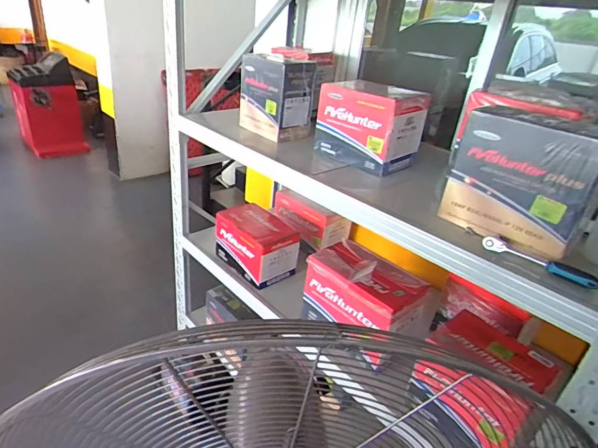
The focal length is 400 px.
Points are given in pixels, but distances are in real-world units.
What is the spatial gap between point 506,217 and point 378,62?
1003 millimetres

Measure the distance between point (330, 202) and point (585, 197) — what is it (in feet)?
1.641

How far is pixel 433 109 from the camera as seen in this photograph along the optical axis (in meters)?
1.686

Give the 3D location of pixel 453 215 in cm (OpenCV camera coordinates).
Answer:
(32.8, -1.8, 88.7)

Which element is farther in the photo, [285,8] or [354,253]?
[285,8]

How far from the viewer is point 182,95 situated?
1.386 meters

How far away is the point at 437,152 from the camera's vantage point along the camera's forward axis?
52.53 inches

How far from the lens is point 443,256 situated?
32.56 inches

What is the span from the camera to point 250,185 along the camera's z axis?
2083mm

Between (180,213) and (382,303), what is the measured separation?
93.5cm

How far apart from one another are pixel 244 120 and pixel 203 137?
0.147m

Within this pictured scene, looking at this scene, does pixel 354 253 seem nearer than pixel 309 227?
Yes

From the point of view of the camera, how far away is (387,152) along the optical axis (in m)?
1.076

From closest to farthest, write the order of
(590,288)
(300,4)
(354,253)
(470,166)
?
(590,288)
(470,166)
(354,253)
(300,4)

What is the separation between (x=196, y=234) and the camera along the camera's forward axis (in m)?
1.660

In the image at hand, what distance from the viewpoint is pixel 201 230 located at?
65.85 inches

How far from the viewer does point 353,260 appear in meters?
1.220

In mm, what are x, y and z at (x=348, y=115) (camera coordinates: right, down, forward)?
(131, -293, 1098)

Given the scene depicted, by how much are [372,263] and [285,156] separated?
1.386 ft

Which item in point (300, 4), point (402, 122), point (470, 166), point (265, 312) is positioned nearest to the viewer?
point (470, 166)

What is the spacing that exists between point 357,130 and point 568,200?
0.520m

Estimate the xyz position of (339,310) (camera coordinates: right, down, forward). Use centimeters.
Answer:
(11.6, 25.4, 118.8)

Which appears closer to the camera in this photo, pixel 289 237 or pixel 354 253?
pixel 354 253
